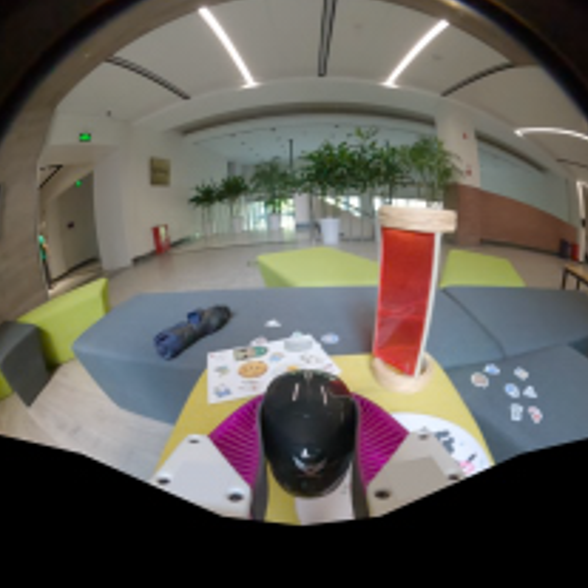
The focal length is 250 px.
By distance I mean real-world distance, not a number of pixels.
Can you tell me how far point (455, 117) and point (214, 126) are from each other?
5.570 meters

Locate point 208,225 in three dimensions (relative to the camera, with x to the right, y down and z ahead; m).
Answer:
(-2.271, -1.820, 6.185)

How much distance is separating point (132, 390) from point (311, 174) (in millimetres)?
3674

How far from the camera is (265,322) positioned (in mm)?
661

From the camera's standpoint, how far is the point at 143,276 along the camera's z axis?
306.9cm

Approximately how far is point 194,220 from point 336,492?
22.583ft

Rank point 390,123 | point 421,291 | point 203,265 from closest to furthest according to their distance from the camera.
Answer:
1. point 421,291
2. point 203,265
3. point 390,123

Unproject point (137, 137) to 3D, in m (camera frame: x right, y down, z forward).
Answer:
(-3.268, -3.260, 3.532)

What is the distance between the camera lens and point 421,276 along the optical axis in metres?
0.270

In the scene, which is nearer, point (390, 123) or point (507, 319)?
point (507, 319)

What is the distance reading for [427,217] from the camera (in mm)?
235

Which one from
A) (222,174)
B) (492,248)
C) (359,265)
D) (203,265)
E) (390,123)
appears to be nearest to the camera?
(359,265)

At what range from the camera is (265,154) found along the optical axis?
6.290m

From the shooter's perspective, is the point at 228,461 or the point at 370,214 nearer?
the point at 228,461

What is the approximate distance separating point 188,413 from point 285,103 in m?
5.596

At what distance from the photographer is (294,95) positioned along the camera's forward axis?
3.699 meters

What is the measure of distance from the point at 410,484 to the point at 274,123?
6483 mm

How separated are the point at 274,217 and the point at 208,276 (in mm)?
3486

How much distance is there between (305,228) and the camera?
213.05 inches

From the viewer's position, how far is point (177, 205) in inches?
209.94

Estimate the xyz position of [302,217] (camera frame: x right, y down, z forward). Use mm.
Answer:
(181, -1696, 5317)

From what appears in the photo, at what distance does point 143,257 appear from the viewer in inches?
169.56

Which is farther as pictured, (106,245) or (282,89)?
(106,245)
